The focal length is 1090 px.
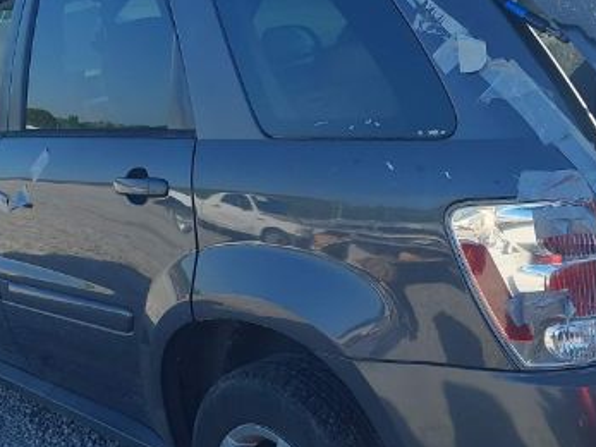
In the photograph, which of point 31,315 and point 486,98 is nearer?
point 486,98

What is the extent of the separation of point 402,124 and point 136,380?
4.23 feet

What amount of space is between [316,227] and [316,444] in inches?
19.5

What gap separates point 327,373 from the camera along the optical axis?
8.48 ft

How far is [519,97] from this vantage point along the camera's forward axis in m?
2.13

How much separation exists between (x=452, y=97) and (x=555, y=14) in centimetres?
28

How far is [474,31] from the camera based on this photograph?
2.22 meters

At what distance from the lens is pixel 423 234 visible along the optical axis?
7.23ft

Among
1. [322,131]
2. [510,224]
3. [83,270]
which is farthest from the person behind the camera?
[83,270]

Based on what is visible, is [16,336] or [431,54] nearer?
[431,54]

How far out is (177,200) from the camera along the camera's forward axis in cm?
283

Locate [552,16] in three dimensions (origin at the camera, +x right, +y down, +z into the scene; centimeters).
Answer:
(53, -43, 223)

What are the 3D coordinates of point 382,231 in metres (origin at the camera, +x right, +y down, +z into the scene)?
(0.18, 0.02, 2.29)

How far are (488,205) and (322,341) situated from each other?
0.54 meters

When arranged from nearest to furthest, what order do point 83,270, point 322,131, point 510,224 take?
point 510,224 → point 322,131 → point 83,270

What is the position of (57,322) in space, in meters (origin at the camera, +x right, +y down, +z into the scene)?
(-0.75, 0.31, 3.48)

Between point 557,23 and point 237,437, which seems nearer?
point 557,23

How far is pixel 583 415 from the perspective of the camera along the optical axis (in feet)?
6.75

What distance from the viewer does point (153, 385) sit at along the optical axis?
309 centimetres

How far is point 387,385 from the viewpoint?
2314mm

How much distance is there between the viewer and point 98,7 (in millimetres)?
3295

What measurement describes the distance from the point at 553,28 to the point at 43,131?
181 cm

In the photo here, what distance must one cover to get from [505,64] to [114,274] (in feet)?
4.62
